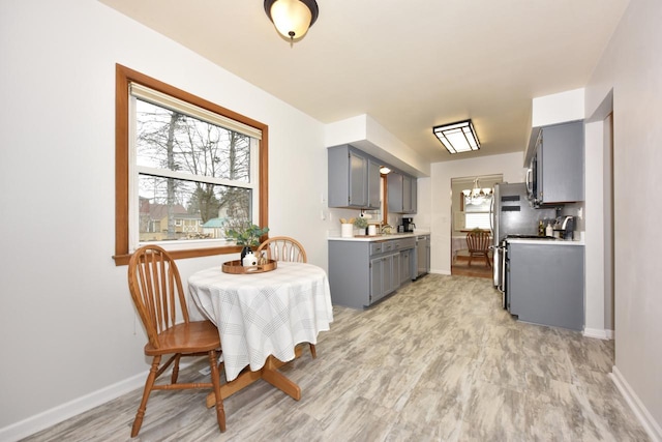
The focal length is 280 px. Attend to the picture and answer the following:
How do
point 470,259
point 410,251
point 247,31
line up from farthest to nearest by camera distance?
point 470,259 > point 410,251 > point 247,31

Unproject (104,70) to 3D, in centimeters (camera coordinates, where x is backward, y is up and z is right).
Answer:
(-176, 96, -144)

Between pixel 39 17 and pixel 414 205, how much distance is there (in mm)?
5791

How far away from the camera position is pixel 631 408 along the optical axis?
1.60m

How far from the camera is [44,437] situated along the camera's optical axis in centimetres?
143

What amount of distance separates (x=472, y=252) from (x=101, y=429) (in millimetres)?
7233

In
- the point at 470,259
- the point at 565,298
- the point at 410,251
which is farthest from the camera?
the point at 470,259

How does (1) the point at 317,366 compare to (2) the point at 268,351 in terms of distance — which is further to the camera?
(1) the point at 317,366

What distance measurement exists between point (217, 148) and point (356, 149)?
199cm

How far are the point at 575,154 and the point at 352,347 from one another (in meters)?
2.99

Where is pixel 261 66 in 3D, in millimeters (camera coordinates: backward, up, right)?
(-2479, 1381, -626)

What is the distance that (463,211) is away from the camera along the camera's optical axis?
893 cm

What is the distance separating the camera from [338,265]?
3.75 meters

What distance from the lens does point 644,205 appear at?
151 centimetres

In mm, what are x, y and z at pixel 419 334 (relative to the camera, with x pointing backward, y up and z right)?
(-2730, -1123, 873)

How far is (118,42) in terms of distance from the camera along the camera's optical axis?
1833 mm

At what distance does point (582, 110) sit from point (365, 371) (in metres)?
3.33

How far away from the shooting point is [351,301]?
3629mm

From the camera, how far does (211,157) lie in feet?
8.26

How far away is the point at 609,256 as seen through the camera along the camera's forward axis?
8.62 feet

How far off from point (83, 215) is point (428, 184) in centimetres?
590

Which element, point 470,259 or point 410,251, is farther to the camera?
point 470,259

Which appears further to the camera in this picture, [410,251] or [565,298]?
[410,251]
